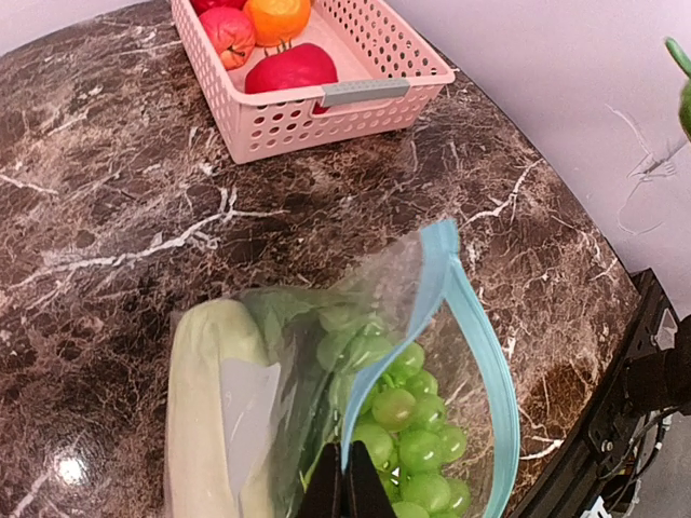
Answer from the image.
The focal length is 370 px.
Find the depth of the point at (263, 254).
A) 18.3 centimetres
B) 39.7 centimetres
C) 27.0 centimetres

C)

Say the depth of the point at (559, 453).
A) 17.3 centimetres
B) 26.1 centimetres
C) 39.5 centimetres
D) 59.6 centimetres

B)

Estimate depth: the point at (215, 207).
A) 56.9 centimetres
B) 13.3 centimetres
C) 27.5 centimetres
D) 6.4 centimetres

C)

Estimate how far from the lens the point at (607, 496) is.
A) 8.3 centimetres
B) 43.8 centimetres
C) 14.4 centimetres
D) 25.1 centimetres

D)

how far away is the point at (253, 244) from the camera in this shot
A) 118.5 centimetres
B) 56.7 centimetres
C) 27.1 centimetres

C)

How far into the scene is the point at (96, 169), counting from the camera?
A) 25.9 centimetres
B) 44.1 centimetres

A)

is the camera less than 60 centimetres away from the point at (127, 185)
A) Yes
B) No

A)

